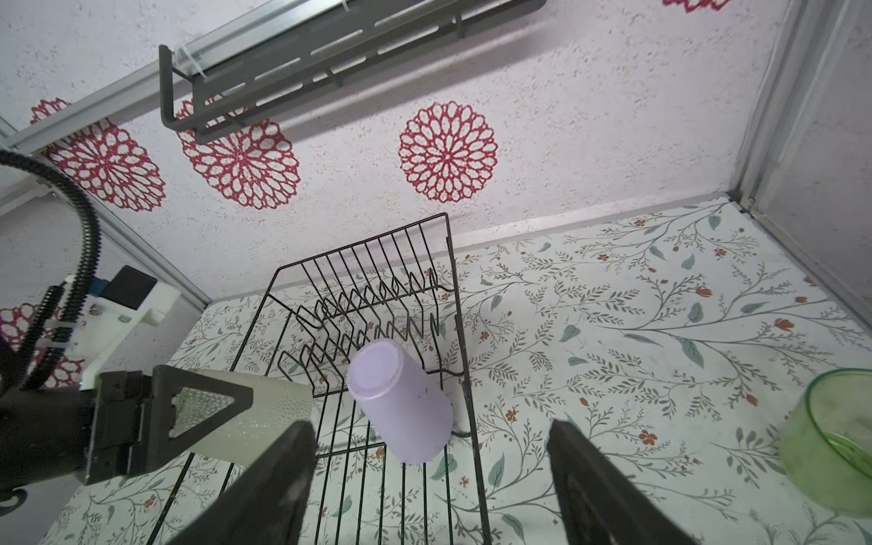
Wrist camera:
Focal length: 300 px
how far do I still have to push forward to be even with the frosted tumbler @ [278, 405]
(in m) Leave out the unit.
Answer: 0.159
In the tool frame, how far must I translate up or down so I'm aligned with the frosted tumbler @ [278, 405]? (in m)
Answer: down: 0.175
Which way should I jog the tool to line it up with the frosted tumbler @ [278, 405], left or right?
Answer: left
